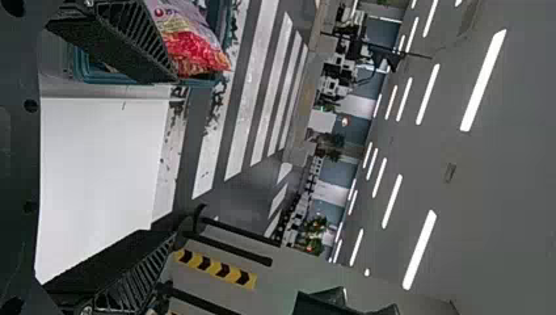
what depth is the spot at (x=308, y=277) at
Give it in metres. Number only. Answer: 2.77
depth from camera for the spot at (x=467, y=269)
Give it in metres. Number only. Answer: 2.75
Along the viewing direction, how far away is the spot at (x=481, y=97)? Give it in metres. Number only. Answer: 3.48
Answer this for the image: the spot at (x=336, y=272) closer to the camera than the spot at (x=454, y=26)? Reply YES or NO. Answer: YES.
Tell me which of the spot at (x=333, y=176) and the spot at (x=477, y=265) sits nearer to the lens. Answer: spot at (x=477, y=265)
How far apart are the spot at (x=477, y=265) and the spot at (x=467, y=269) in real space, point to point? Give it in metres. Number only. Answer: 0.18
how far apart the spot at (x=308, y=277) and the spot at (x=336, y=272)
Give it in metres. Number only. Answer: 0.37
